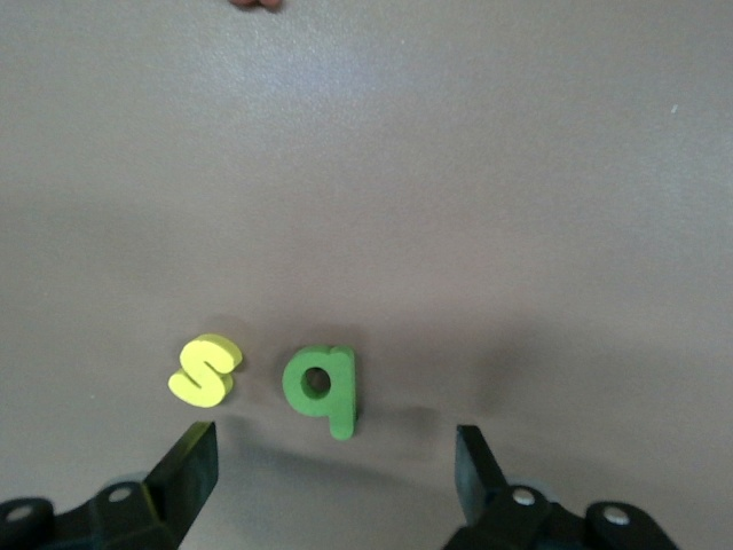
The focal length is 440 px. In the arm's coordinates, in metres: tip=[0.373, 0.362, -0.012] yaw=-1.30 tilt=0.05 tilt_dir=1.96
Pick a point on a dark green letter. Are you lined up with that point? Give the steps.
Dark green letter: pixel (323, 387)
Going straight down, the gripper lands at: (340, 438)
Gap right in the image ≈ -0.005 m
Gap up in the image ≈ 0.020 m
Image right, in the arm's axes = (cos(yaw), sin(yaw)) = (cos(-1.30), sin(-1.30)) = (0.267, -0.964)
Image up, in the arm's axes = (-sin(yaw), cos(yaw)) = (0.964, 0.267)
Move = gap right * image right + gap up * image up = -0.005 * (0.267, -0.964) + 0.020 * (0.964, 0.267) = (0.018, 0.010) m
Target = tip + move = (0.373, 0.362) + (0.018, 0.010) = (0.391, 0.372) m
Distance to move = sqrt(0.018^2 + 0.010^2) = 0.021 m
Lined up (within 0.02 m)? 0.021 >= 0.02, so no
